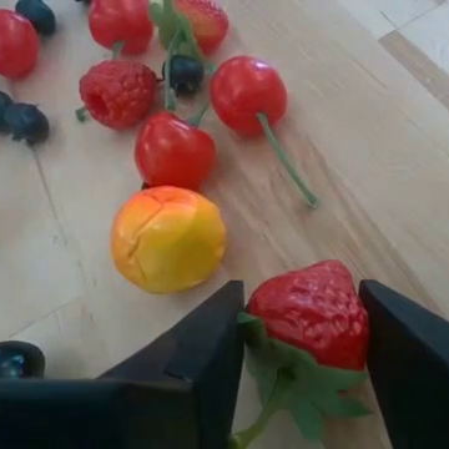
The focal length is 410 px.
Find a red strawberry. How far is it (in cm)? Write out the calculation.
Position in the image: (306, 303)
Opposite edges: (293, 270), (324, 364)
Size in pixels = sqrt((324 - 293)**2 + (364 - 270)**2) = 99 px
Physical size ~ 2.3 cm
Depth = focal length * physical size / size in pixels = 410 * 2.3 / 99 = 9.5 cm
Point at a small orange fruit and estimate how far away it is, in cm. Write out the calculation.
Position in the image: (170, 231)
Opposite edges: (111, 239), (225, 239)
Size in pixels = 225 - 111 = 114 px
Physical size ~ 3.0 cm
Depth = focal length * physical size / size in pixels = 410 * 3.0 / 114 = 10.8 cm
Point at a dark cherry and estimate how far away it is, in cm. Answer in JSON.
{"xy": [6, 359], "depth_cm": 10.5}
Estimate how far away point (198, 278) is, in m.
0.112
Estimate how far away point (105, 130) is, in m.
0.152
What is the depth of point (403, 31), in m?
0.149
